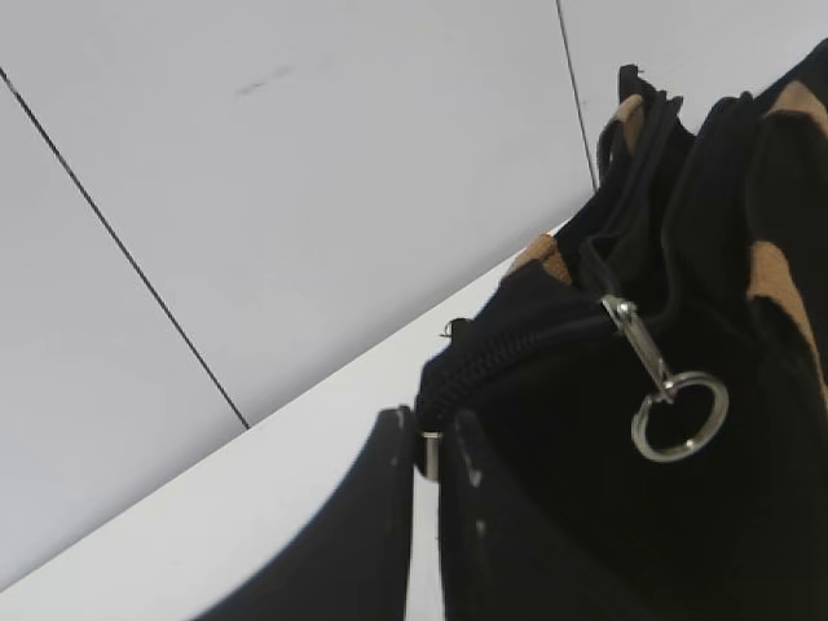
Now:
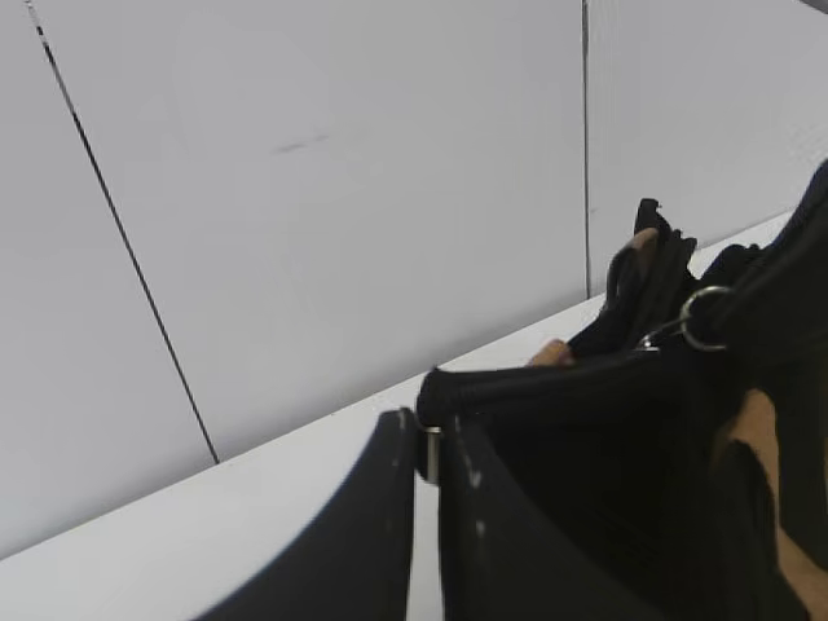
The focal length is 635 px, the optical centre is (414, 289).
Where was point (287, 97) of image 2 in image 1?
[231, 29]
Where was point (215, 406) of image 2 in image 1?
[232, 372]
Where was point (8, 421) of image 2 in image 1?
[25, 419]
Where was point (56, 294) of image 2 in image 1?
[40, 282]
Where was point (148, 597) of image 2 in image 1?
[197, 565]
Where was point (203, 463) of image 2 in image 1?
[234, 430]
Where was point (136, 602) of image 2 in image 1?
[187, 572]
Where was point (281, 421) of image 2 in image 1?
[303, 376]
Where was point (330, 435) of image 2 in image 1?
[354, 380]
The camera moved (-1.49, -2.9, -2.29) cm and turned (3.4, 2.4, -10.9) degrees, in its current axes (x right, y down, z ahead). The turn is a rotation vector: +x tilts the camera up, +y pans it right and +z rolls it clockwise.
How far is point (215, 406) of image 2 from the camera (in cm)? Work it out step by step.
In image 1: (232, 372)
Lens distortion: small
Corrected for the turn = (232, 372) rotated by (-3.4, -2.4, 10.9) degrees = (185, 372)
Shift in y = 372 - 406 = -34 px
Pixels from centre = 372 - 289 = 83 px
Depth = (focal length * move down - pixels from centre * move ahead) / shift = (635 * (-2.9) - 83 * (-2.29)) / (-34) = (-1841.5 - (-190.07)) / (-34) = -1651.43 / (-34) = 48.6 cm
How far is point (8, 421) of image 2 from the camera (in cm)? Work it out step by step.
In image 1: (25, 419)
Lens distortion: small
Corrected for the turn = (25, 419) rotated by (-3.4, -2.4, 10.9) degrees = (-39, 381)
Shift in x = -39 - 8 = -47 px
Pixels from centre = -39 - 414 = -453 px
Depth = (focal length * move right - pixels from centre * move ahead) / shift = (635 * (-1.49) - (-453) * (-2.29)) / (-47) = (-946.15 - 1037.37) / (-47) = -1983.52 / (-47) = 42.2 cm
